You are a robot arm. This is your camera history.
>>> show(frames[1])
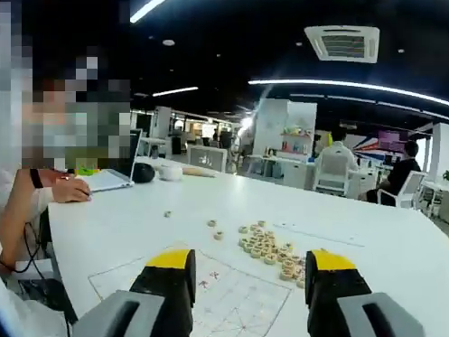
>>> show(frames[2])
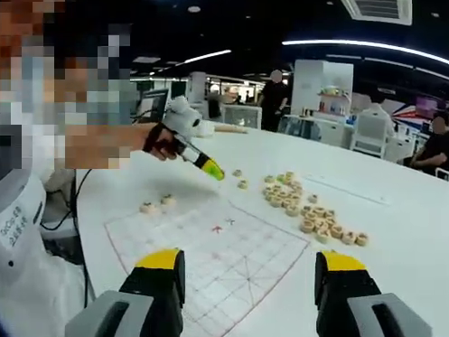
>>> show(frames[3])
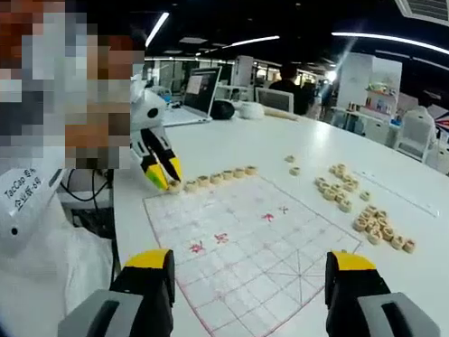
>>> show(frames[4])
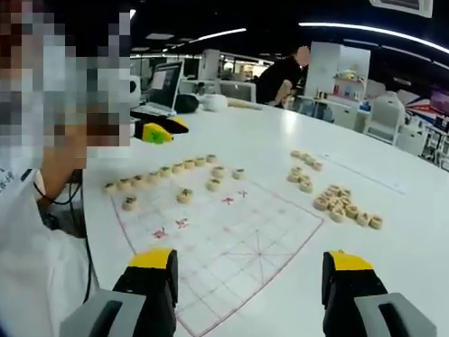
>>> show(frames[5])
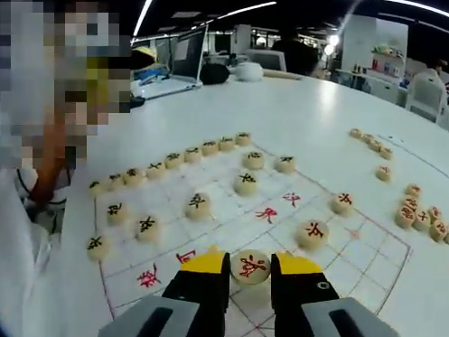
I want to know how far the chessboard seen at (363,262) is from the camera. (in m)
0.12 m
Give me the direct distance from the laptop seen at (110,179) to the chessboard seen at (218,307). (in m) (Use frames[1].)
0.82 m
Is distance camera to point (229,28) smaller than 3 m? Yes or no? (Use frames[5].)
no
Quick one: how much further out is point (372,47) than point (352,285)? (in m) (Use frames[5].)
2.45 m
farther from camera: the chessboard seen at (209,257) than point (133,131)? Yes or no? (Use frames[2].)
no
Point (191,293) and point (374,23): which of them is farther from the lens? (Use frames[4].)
point (374,23)
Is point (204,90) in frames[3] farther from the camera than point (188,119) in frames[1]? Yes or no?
no
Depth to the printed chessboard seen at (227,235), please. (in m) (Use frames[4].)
0.25 m
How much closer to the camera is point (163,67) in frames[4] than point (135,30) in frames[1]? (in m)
1.38 m
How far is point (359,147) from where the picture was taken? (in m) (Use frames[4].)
0.62 m
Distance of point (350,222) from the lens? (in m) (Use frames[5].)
0.16 m
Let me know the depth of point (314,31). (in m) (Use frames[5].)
3.57 m
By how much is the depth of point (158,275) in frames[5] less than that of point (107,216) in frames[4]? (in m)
0.12 m
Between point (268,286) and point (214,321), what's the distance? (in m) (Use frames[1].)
0.13 m
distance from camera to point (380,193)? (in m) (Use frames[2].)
0.42 m
